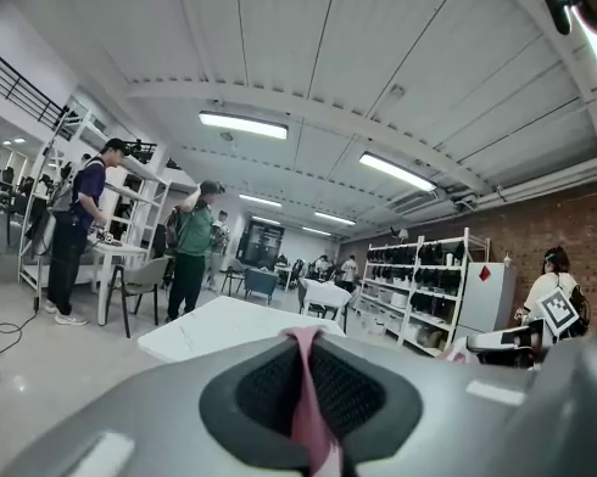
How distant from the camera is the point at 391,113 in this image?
1.79m

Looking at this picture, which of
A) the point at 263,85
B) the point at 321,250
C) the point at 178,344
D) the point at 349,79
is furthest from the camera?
the point at 321,250

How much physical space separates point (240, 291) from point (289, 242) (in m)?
2.21

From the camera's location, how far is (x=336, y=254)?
6170mm

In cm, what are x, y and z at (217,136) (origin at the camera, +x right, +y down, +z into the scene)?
(-154.6, -194.2, 308.4)

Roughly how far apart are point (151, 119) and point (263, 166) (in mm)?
2444

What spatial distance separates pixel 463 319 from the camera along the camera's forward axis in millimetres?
1790

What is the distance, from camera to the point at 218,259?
12.294 ft

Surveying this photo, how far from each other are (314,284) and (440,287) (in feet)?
6.64

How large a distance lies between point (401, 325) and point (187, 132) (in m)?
5.56

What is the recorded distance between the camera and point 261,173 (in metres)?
4.31

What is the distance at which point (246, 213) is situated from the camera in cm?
542.9

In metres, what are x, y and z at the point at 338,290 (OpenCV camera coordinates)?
(0.583, 0.767, 2.599)

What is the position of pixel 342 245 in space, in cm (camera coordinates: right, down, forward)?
(151.0, 22.5, 608.8)

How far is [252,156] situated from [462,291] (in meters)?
4.42

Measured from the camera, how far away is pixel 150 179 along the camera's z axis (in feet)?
9.27

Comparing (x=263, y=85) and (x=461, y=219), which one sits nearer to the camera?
(x=263, y=85)

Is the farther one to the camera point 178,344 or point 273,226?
point 273,226

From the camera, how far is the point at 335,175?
3.71m

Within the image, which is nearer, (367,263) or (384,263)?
(384,263)

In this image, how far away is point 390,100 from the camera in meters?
1.61

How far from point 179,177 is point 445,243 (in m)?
6.69

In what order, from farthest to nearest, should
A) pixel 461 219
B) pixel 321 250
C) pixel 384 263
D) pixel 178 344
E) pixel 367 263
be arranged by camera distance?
1. pixel 321 250
2. pixel 367 263
3. pixel 384 263
4. pixel 461 219
5. pixel 178 344
